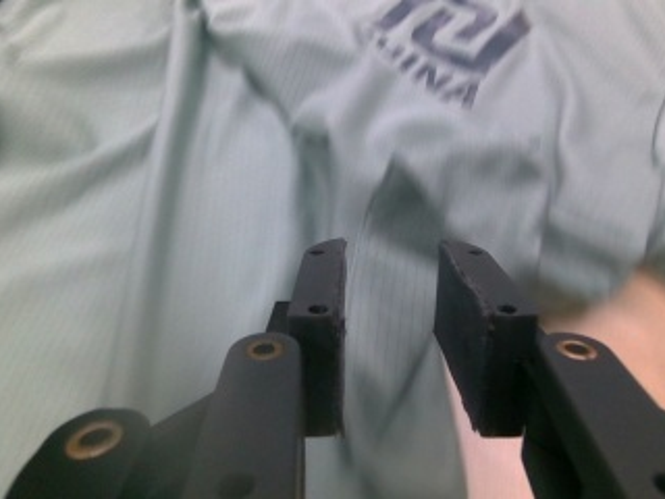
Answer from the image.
Weighing point (281, 115) against point (111, 323) for camera distance, the nearer is point (111, 323).
The distance from the camera to point (331, 73) is 19.7 cm.
Point (281, 115) and the shirt near (119, 208) are 7.1 cm apart.
Measured in 3D, the distance from point (111, 354) to point (235, 144) is 8.7 cm.
Between point (210, 28) and point (235, 144), the one lying at greater depth is point (210, 28).
The camera is separated from the shirt near (119, 208) by 16.2 cm.
